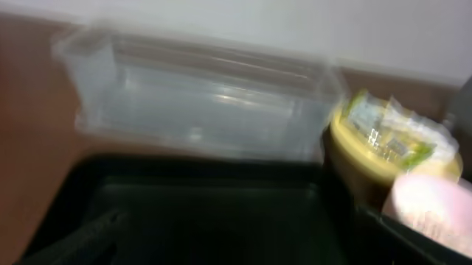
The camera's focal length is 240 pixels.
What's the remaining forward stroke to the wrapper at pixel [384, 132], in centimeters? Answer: 24.0 cm
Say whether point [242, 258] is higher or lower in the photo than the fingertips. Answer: lower
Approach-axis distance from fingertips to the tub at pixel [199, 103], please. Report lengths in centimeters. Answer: 28.1 cm
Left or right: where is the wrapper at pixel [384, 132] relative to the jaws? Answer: right
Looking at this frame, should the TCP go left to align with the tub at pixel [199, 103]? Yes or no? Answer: yes
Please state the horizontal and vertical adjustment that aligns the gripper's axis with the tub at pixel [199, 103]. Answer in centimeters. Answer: left 5.9 cm / down 5.0 cm
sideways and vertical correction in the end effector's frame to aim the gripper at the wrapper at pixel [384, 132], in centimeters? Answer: right 21.3 cm / down 8.0 cm
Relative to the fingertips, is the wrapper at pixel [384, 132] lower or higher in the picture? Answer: higher
